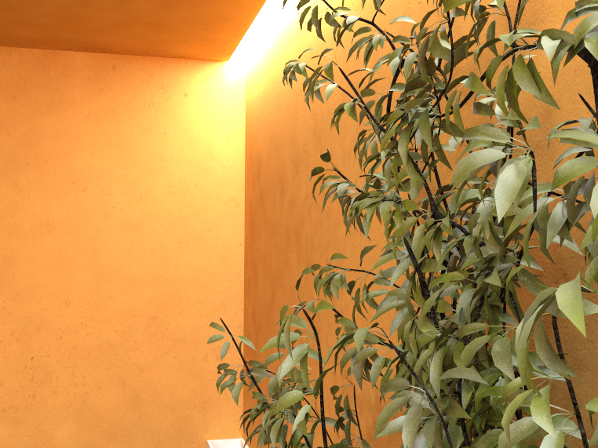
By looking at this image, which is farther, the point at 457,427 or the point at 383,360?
the point at 383,360

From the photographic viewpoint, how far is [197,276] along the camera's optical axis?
15.5 feet

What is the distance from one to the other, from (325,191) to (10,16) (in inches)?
85.0

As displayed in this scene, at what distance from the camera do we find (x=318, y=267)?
1.86 metres

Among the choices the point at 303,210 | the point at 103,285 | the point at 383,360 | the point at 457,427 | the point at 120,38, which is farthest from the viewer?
the point at 103,285

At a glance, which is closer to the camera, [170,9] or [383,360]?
[383,360]

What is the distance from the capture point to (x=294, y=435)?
123cm

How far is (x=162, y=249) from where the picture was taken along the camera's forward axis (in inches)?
184

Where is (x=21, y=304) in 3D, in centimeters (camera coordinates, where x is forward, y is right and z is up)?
(443, -179, -52)

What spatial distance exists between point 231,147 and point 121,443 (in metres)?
2.13

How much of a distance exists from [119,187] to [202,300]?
946 millimetres

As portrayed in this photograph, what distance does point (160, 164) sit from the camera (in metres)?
4.67

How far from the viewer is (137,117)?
4.64 m

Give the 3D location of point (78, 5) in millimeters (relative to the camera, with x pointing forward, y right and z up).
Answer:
(3638, -1151, 1139)

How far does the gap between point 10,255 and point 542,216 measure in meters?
4.03

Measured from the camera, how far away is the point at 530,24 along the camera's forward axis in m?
1.51

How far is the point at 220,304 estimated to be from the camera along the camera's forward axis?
4.76 m

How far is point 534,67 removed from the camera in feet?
3.13

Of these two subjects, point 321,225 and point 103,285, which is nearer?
point 321,225

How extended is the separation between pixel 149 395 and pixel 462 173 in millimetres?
4154

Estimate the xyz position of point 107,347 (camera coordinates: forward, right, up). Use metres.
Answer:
(4.56, -1.27, -0.82)

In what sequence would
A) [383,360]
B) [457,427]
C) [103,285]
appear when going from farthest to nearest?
[103,285] → [383,360] → [457,427]

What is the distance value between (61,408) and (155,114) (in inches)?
80.3
